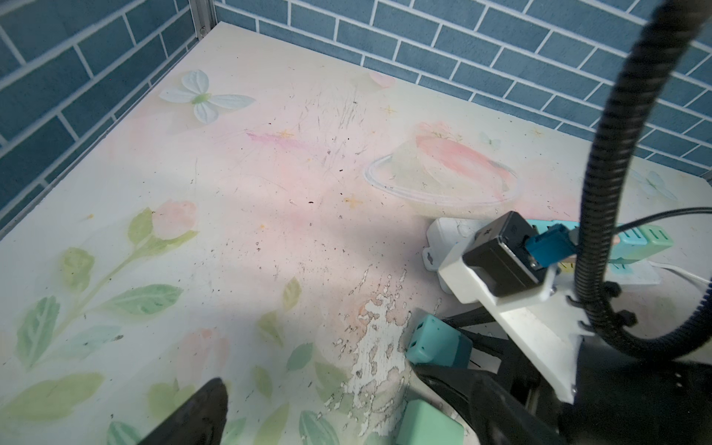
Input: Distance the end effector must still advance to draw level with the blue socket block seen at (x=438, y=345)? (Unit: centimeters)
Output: Estimated 9.7 centimeters.
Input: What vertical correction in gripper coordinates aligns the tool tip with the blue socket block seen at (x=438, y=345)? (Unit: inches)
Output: Shift 3.4 inches down.
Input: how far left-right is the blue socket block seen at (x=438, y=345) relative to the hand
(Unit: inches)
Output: I'd say 3.3 inches right.
